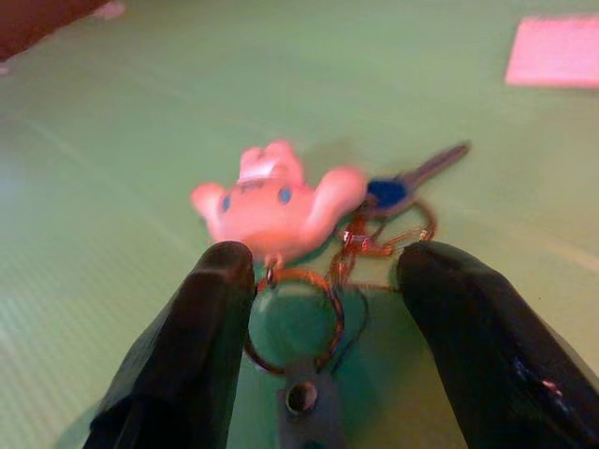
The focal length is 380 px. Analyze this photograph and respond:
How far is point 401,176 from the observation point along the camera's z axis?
13.3 cm

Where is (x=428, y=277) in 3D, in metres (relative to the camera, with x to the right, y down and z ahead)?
(0.031, 0.013, 0.093)

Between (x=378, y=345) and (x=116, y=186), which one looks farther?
(x=116, y=186)

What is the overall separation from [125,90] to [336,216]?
17.5 centimetres

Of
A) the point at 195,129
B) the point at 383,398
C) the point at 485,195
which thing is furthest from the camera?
the point at 195,129

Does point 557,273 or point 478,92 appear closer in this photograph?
point 557,273

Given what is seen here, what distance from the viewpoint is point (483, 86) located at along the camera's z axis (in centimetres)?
15.4

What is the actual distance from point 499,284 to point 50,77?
0.302 m

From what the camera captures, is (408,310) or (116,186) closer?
(408,310)

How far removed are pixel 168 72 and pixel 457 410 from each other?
224 millimetres

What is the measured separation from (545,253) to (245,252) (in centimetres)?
8.5

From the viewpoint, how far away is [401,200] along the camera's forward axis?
0.401 ft

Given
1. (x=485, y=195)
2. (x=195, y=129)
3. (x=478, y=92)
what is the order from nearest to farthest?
(x=485, y=195) → (x=478, y=92) → (x=195, y=129)

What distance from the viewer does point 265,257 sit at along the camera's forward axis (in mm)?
117

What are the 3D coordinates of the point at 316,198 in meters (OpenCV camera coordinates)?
(0.004, -0.008, 0.115)

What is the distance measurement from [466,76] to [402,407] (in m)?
0.136

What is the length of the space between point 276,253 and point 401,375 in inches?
1.89

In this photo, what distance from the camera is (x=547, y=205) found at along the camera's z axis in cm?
11.5

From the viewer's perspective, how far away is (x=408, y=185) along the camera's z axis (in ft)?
0.418

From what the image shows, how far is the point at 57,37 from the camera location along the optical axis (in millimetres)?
296

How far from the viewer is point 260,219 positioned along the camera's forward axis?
0.375 feet

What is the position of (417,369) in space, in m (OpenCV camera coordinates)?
(0.029, 0.036, 0.094)

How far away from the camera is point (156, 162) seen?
0.174 meters
